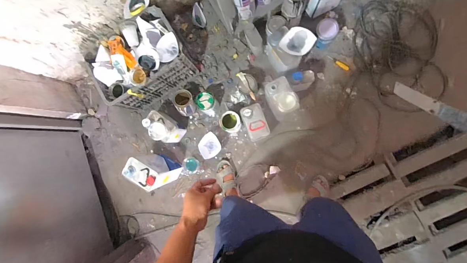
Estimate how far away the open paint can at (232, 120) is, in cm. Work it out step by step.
Edge pixels: (230, 110), (230, 133)
Actual size ≈ 12.4 cm
Size in the image = 133 - 110 = 23 px
Focal length ≈ 220 px
Distance = focal length × actual size / size in the image = 220 × 12.4 / 23 = 118.6 cm
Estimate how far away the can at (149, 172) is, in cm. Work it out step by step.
Edge pixels: (121, 172), (181, 172)
Actual size ≈ 31.7 cm
Size in the image = 181 - 121 = 60 px
Distance = focal length × actual size / size in the image = 220 × 31.7 / 60 = 116.2 cm
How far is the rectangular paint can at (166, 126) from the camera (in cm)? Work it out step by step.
Edge pixels: (146, 116), (179, 142)
Actual size ≈ 22.7 cm
Size in the image = √((179 - 146)² + (142 - 116)²) = 42 px
Distance = focal length × actual size / size in the image = 220 × 22.7 / 42 = 118.9 cm
